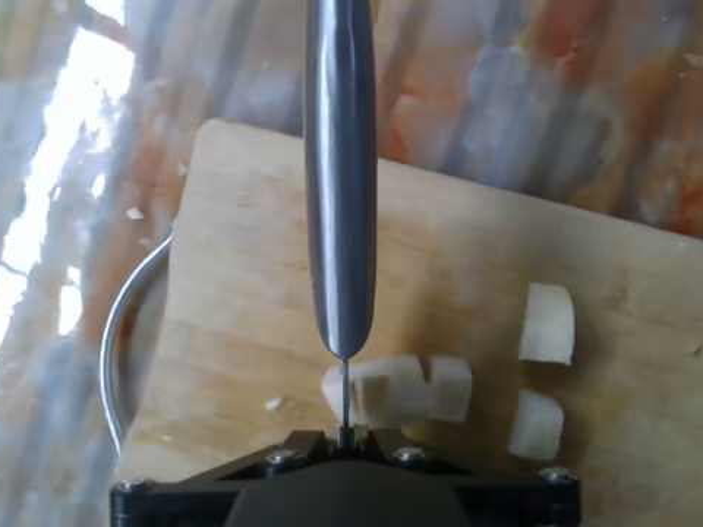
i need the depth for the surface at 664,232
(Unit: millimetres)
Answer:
286
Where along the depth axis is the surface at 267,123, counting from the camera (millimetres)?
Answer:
324
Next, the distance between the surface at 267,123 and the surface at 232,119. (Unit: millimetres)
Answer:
18
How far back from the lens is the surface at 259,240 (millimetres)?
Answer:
311
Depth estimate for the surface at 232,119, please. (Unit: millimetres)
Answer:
326
